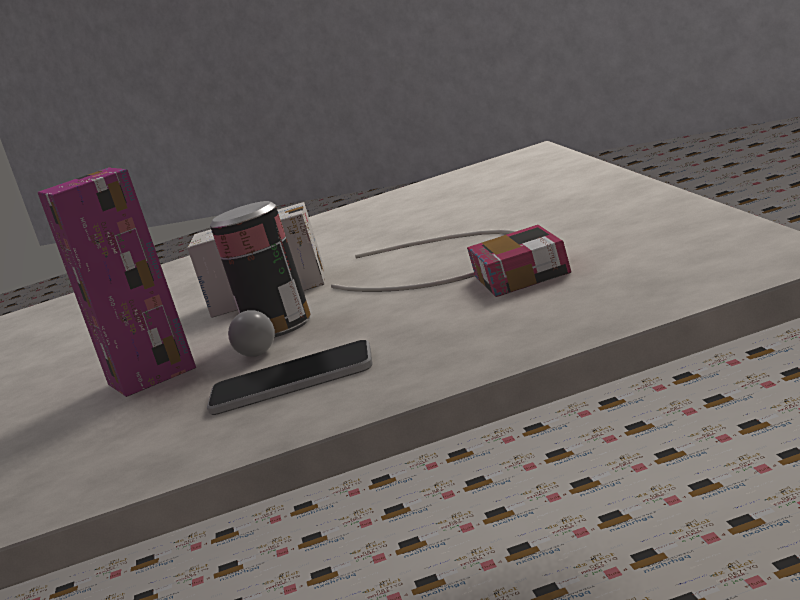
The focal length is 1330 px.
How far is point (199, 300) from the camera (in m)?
1.535
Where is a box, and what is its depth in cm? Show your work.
Location: (117, 280)
Edge pixels: (81, 177), (156, 384)
Size in the image = sqrt((156 - 81)**2 + (384 - 177)**2) = 220 px
Actual size ~ 20.2 cm
Distance = focal length * actual size / size in the image = 1330 * 20.2 / 220 = 122.1 cm
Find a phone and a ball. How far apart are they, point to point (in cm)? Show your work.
Phone: pixel (290, 377), depth ~ 111.4 cm
Ball: pixel (251, 333), depth ~ 121.5 cm
Gap across the image ~ 5.6 cm
Depth gap = 121.5 - 111.4 = 10.1 cm
Distance = sqrt(gap across the image**2 + depth gap**2) = sqrt(5.6**2 + 10.1**2) = 11.5 cm
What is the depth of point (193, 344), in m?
1.348
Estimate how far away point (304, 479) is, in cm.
97.5
